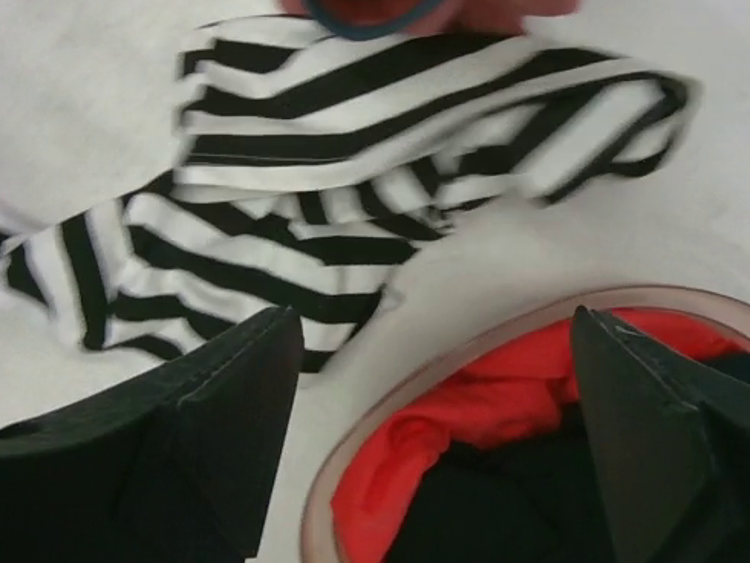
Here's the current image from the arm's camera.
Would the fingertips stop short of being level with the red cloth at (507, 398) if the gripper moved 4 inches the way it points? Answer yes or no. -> No.
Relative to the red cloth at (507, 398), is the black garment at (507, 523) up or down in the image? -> down
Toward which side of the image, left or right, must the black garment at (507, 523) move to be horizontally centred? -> left
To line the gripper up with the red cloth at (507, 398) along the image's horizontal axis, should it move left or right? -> right
